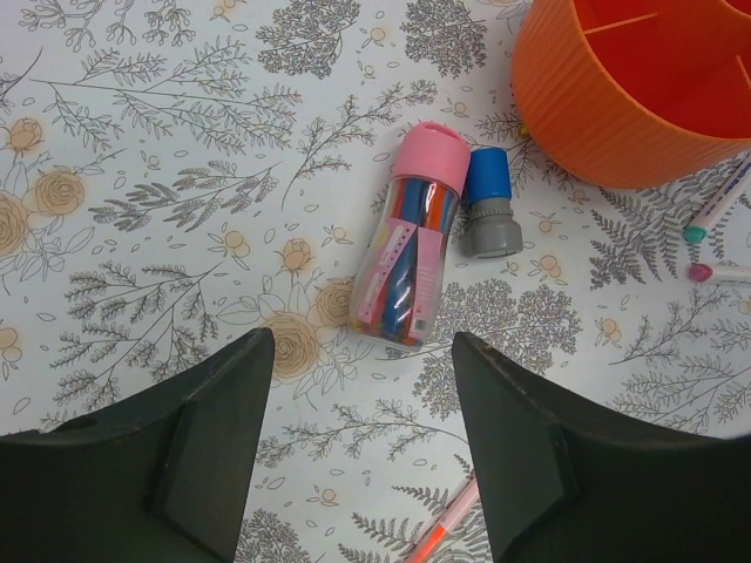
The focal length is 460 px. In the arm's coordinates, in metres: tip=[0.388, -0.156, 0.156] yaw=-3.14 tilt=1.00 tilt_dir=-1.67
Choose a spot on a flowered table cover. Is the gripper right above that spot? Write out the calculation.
Flowered table cover: at (200, 147)
Spot straight below the gripper: (331, 341)
Offset right in the picture ≈ -0.082 m
Offset up in the picture ≈ 0.117 m
Picture right, in the arm's axes = (cos(yaw), sin(yaw)) = (cos(-3.14), sin(-3.14)) = (-1.000, -0.002)
Picture up, in the arm's axes = (-sin(yaw), cos(yaw)) = (0.002, -1.000)
Move = offset right * picture right + offset up * picture up = -0.082 * (-1.000, -0.002) + 0.117 * (0.002, -1.000) = (0.082, -0.117) m
Goal = tip + move = (0.388, -0.156) + (0.082, -0.117) = (0.470, -0.273) m
Length of the move = sqrt(0.082^2 + (-0.117)^2) = 0.143 m
Lined up (within 0.02 m)? 0.143 >= 0.02, so no
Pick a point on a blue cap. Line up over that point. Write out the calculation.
Blue cap: at (488, 181)
Spot straight below the gripper: (331, 341)
Offset right in the picture ≈ 0.091 m
Offset up in the picture ≈ 0.095 m
Picture right, in the arm's axes = (cos(yaw), sin(yaw)) = (cos(-3.14), sin(-3.14)) = (-1.000, -0.002)
Picture up, in the arm's axes = (-sin(yaw), cos(yaw)) = (0.002, -1.000)
Move = offset right * picture right + offset up * picture up = 0.091 * (-1.000, -0.002) + 0.095 * (0.002, -1.000) = (-0.091, -0.095) m
Goal = tip + move = (0.388, -0.156) + (-0.091, -0.095) = (0.297, -0.251) m
Length of the move = sqrt((-0.091)^2 + (-0.095)^2) = 0.132 m
Lined up before moving (within 0.02 m)? 0.132 >= 0.02, so no
